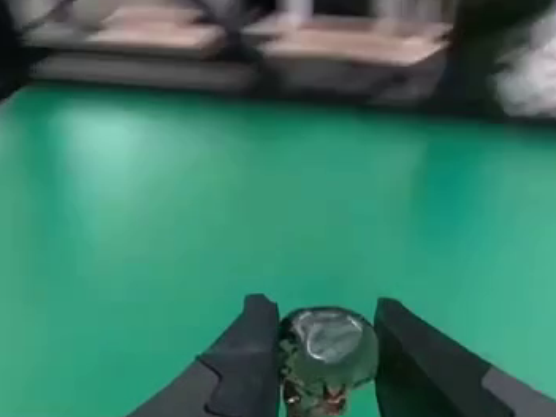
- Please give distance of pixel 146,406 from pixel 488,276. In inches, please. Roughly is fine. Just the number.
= 9
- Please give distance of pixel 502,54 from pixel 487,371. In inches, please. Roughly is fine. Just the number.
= 13
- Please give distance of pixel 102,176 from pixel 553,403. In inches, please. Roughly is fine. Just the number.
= 12
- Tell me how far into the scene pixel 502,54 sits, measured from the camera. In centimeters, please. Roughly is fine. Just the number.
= 34
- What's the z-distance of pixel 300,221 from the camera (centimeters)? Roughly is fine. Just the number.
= 30
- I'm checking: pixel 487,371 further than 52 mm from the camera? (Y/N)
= Y
